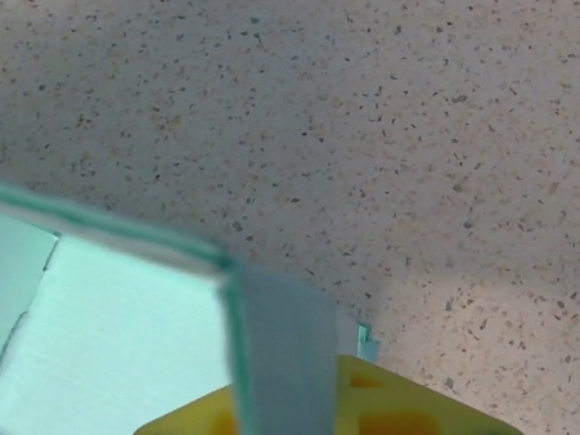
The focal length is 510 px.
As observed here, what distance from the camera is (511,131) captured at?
229mm

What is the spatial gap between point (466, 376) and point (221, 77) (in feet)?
0.574

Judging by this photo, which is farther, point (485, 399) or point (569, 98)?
point (569, 98)

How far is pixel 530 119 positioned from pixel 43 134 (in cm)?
23.2

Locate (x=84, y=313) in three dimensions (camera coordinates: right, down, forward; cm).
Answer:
(-8.7, 4.1, 22.0)

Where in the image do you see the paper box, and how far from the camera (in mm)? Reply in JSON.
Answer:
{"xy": [95, 332], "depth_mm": 218}

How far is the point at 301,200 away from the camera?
22.9cm

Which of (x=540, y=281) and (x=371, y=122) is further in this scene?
(x=371, y=122)

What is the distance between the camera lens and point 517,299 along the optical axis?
0.697 ft

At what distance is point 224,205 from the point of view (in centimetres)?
23.0

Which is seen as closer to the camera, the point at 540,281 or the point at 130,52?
the point at 540,281

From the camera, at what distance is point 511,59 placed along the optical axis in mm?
237

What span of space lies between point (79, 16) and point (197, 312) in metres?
0.164

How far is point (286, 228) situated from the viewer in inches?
8.90

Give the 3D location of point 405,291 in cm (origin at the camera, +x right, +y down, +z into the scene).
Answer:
(5.0, 3.2, 21.6)

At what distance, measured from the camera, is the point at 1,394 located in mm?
216

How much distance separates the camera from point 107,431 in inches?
8.29

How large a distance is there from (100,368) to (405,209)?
0.481 ft
